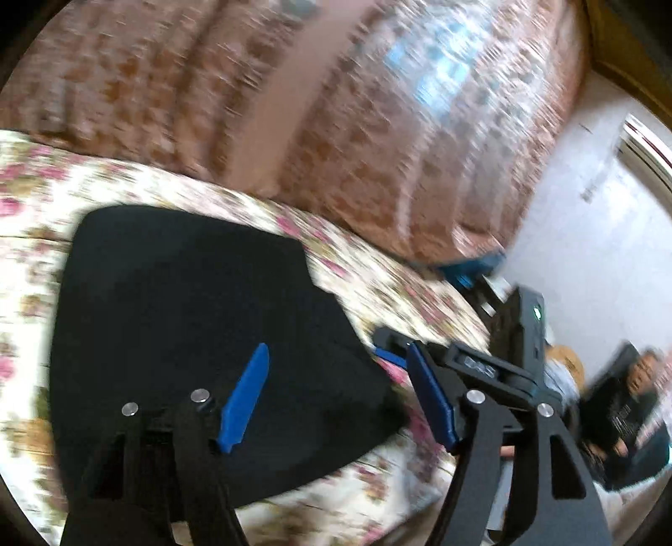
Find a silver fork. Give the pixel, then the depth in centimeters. I don't see a silver fork.
Find a floral bedspread. Give the pixel, then the depth in centimeters. [378, 286], 57.7 centimetres
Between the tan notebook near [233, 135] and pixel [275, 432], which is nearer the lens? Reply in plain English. I don't see the tan notebook anywhere in the frame.
